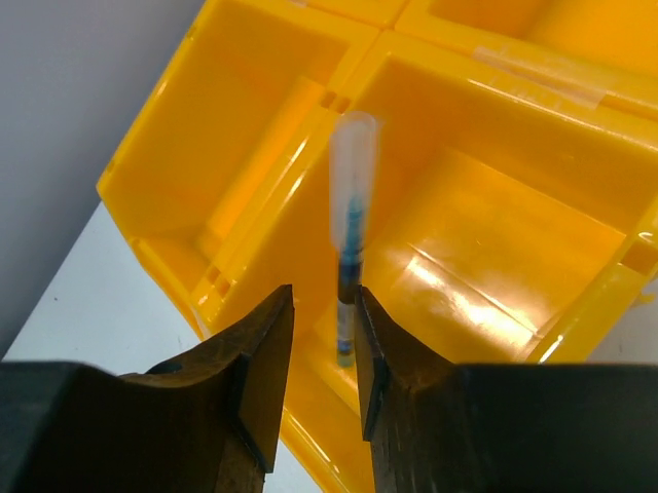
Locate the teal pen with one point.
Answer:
(350, 241)

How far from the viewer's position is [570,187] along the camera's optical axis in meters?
0.158

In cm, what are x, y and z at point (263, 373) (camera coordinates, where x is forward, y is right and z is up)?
(9.0, -1.7, -2.9)

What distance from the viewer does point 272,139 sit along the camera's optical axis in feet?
0.901

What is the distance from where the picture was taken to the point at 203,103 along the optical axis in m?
0.236

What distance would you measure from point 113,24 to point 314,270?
30.5 cm

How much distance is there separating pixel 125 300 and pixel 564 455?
344 mm

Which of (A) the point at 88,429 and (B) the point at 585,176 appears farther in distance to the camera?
(B) the point at 585,176

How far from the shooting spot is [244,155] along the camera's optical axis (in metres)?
0.276

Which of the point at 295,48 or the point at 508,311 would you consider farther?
the point at 295,48

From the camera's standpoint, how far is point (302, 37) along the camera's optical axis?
19.1cm

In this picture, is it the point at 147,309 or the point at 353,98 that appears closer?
the point at 353,98

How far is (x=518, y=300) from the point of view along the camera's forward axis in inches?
7.07

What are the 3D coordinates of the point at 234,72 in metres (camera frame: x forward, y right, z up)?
(0.237, -0.061, 0.101)

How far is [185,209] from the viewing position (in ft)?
0.879

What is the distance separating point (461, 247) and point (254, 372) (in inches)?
5.59

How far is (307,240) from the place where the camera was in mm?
177

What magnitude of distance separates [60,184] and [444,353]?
382mm
